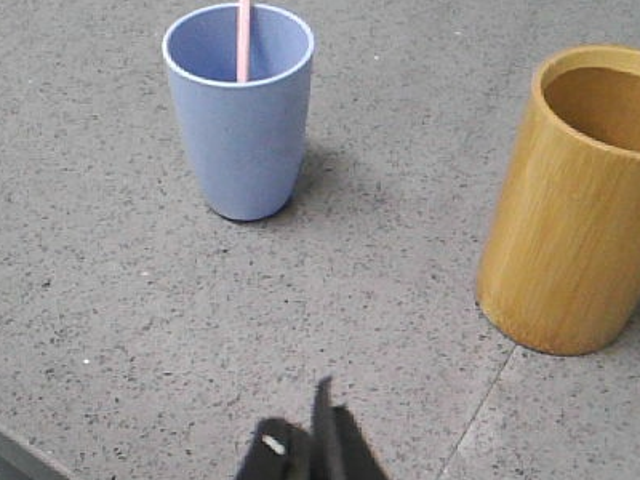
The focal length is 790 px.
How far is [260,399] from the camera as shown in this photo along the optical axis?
0.381 m

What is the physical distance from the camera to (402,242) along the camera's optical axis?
46.0cm

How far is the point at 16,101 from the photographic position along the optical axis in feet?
1.779

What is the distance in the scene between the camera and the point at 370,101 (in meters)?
0.556

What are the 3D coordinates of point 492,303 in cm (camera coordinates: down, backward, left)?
(3.3, -41.2, -8.9)

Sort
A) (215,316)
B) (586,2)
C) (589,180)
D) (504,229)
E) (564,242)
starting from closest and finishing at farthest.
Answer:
(589,180) < (564,242) < (504,229) < (215,316) < (586,2)

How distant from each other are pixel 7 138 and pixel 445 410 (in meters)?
0.332

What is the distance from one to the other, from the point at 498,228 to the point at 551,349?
0.226 feet

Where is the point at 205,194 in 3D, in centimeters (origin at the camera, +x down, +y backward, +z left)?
(-2.7, -46.1, 6.7)

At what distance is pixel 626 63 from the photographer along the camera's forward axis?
369 mm

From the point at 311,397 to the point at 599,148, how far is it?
0.174 m

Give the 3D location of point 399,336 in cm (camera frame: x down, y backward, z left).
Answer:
(5.1, -41.1, -4.1)

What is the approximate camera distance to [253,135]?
0.406 m

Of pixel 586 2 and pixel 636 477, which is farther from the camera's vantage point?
pixel 586 2

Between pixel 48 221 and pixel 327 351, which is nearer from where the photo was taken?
pixel 327 351

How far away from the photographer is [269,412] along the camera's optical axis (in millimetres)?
376

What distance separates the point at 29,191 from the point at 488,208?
11.03 inches

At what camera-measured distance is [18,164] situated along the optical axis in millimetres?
496

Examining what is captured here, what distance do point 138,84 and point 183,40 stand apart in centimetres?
14.9

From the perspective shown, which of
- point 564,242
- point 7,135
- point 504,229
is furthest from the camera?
point 7,135

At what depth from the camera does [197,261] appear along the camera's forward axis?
0.444 m

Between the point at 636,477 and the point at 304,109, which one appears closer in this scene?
the point at 636,477

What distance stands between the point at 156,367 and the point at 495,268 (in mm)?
178
